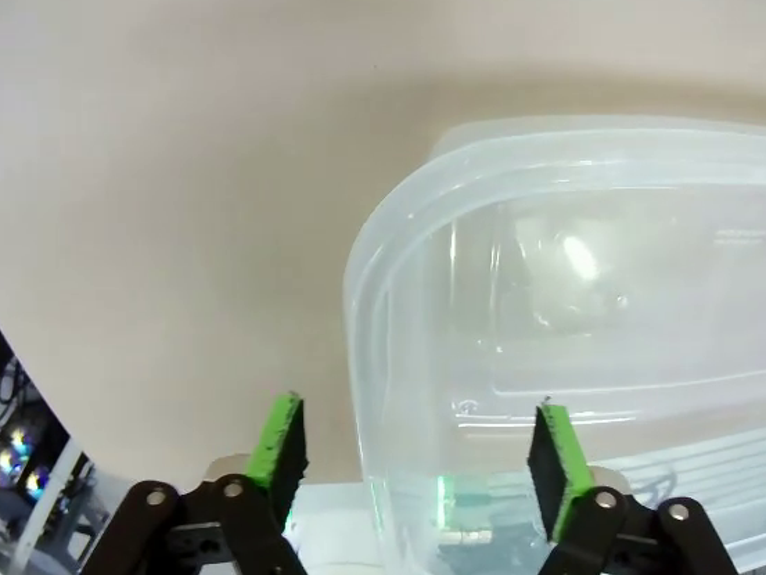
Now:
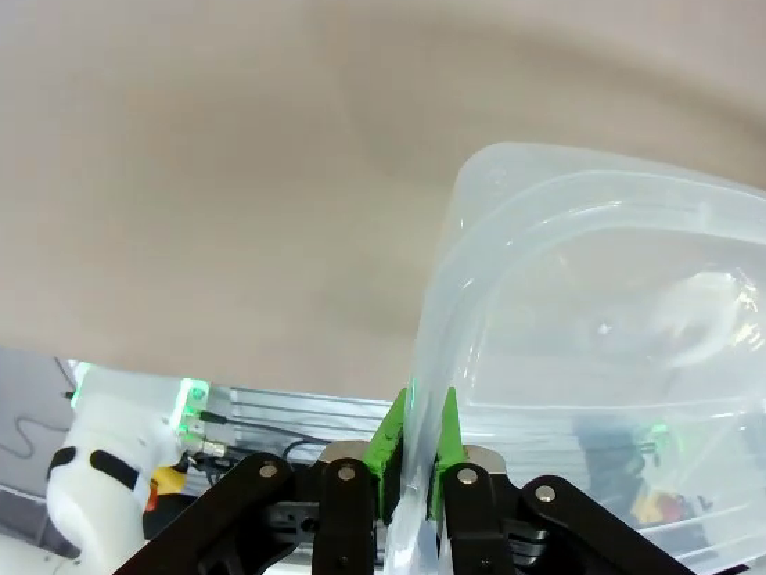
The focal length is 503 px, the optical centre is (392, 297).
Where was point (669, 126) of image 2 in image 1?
out of view
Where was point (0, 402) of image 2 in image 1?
hidden
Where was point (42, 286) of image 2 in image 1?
[253, 387]
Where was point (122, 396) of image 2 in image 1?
[364, 506]
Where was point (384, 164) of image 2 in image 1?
out of view
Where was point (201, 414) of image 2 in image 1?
[456, 499]
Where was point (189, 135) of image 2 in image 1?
[538, 68]
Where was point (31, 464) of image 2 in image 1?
hidden
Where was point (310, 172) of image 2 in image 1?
[721, 111]
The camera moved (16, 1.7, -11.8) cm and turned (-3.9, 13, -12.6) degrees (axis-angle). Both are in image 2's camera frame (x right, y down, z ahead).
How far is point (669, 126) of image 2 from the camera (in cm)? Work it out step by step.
In image 1: out of view, so can't triangulate
Depth by eye ≈ 28.3 cm
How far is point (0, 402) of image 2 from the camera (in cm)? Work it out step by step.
In image 1: hidden, so can't triangulate
Depth by eye ≈ 180.9 cm
